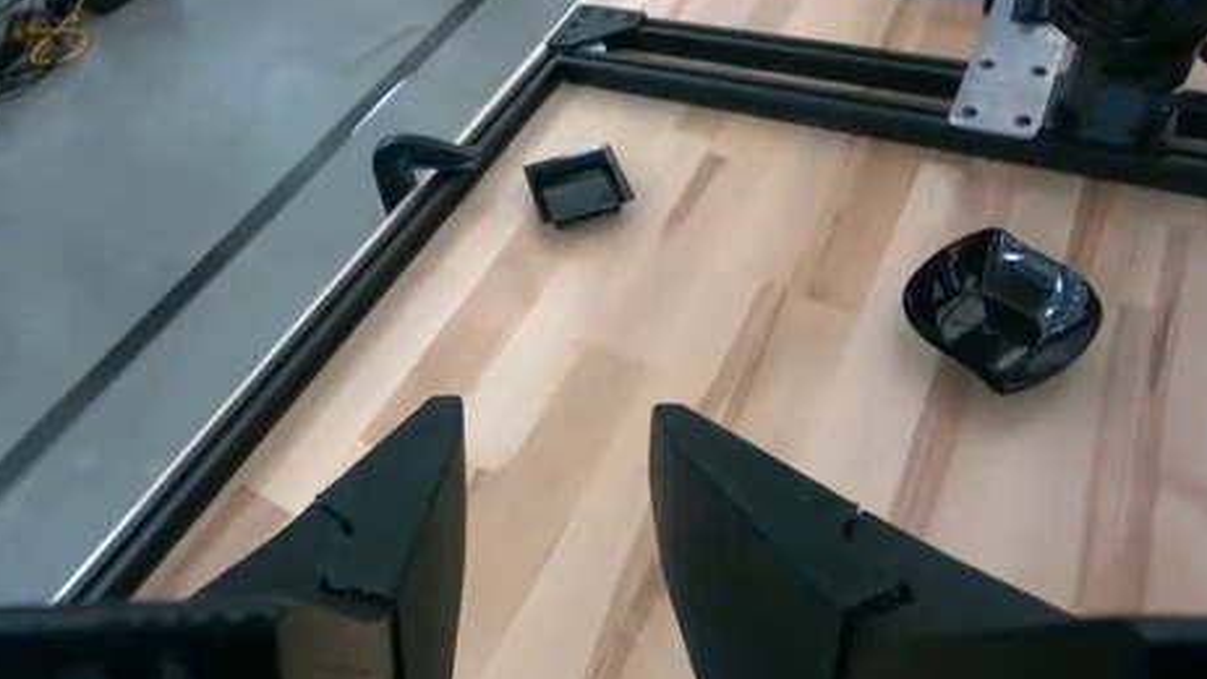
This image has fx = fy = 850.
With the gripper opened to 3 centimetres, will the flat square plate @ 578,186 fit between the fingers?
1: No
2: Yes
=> 1
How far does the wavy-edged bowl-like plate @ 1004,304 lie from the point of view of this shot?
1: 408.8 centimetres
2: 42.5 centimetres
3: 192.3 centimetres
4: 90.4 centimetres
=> 2
